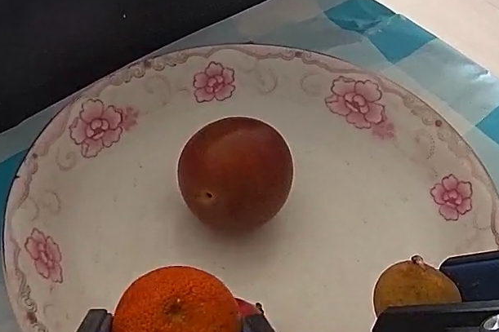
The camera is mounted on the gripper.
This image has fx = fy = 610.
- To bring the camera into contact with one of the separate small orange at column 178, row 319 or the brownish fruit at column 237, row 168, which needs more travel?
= the brownish fruit
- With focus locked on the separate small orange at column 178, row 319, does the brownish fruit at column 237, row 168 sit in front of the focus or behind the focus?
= behind the focus
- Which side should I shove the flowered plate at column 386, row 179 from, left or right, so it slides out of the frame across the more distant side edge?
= right
